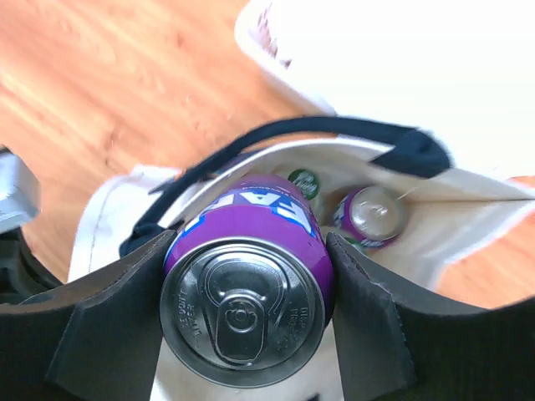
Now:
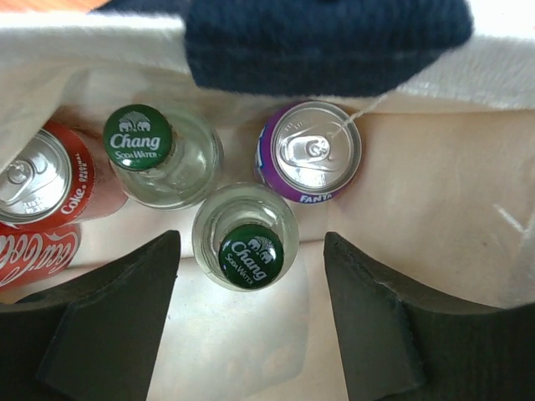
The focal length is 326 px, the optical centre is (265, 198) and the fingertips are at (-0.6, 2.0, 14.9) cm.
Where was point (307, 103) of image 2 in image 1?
[372, 187]
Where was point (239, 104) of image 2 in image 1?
[334, 180]
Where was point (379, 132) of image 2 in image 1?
[415, 212]
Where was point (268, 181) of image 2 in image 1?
[343, 227]
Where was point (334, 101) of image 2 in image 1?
[391, 187]
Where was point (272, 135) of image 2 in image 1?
[352, 201]
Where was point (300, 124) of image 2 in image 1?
[369, 198]
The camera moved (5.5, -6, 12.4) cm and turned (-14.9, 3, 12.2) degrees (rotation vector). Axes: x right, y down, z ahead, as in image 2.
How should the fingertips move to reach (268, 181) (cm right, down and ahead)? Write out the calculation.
Same point in image 1: (343, 227)
Lens distortion: small
Corrected for the turn = (343, 227) rotated by (14.9, -3, -12.2) degrees = (322, 127)
Disparity in x = 322 − 268 = 54 px
Pixels from centre = 322 − 265 = 57 px
Depth = (focal length × move right − pixels from centre × move ahead) ÷ disparity = (326 × 5.5 − 57 × 12.4) ÷ 54 = (1793 − 706.8) ÷ 54 = 1086.2 ÷ 54 = 20.1 cm
Right of the camera = (x − centre x) × depth ÷ focal length = (268 − 265) × 20.1 ÷ 326 = 0.2 cm
Down from the camera = (y − centre y) × depth ÷ focal length = (181 − 198) × 20.1 ÷ 326 = -1.0 cm
Offset = (right, down, depth) − fingertips = (0.2, -1.0, 20.1) − (-0.6, 2.0, 14.9) = (0.8, -3.0, 5.2) cm
If I closed now, would that point be between the fingertips? no
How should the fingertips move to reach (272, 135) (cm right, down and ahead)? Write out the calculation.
Same point in image 1: (352, 201)
Lens distortion: small
Corrected for the turn = (352, 201) rotated by (14.9, -3, -12.2) degrees = (326, 98)
Disparity in x = 326 − 272 = 54 px
Pixels from centre = 326 − 265 = 61 px
Depth = (focal length × move right − pixels from centre × move ahead) ÷ disparity = (326 × 5.5 − 61 × 12.4) ÷ 54 = (1793 − 756.4) ÷ 54 = 1036.6 ÷ 54 = 19.2 cm
Right of the camera = (x − centre x) × depth ÷ focal length = (272 − 265) × 19.2 ÷ 326 = 0.4 cm
Down from the camera = (y − centre y) × depth ÷ focal length = (135 − 198) × 19.2 ÷ 326 = -3.7 cm
Offset = (right, down, depth) − fingertips = (0.4, -3.7, 19.2) − (-0.6, 2.0, 14.9) = (1.0, -5.7, 4.3) cm
If I closed now, would that point be between the fingertips? no
